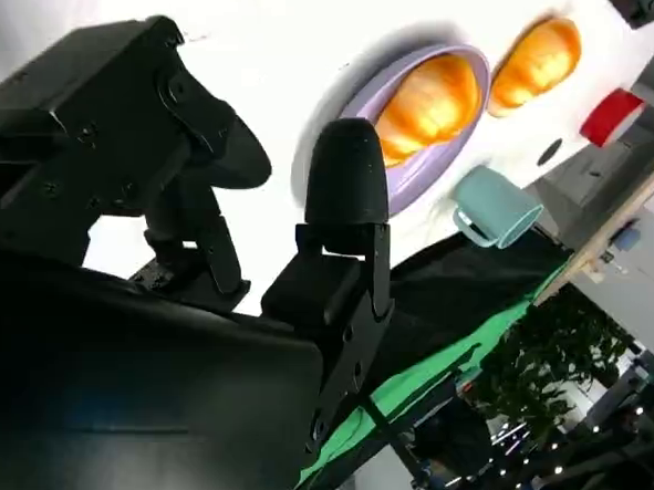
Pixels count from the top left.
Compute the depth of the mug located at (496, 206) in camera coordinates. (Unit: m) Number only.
0.55
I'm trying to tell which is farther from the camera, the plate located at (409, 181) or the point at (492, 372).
point at (492, 372)
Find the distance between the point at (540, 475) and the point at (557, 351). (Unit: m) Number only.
2.44
